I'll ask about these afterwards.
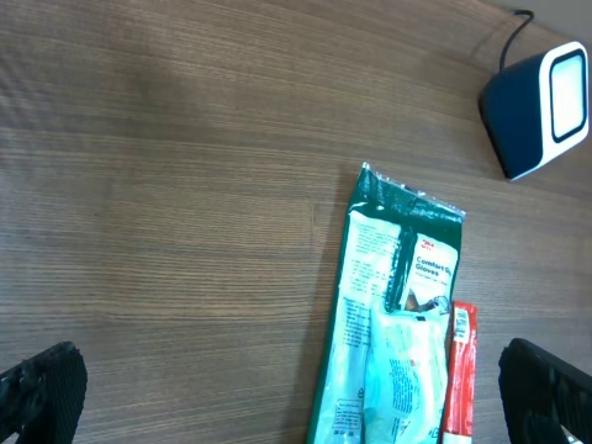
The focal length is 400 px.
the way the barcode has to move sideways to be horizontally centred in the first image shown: left.
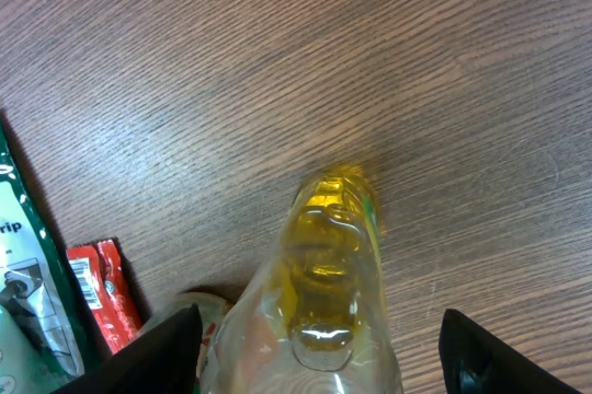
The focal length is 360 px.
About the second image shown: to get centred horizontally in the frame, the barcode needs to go right.
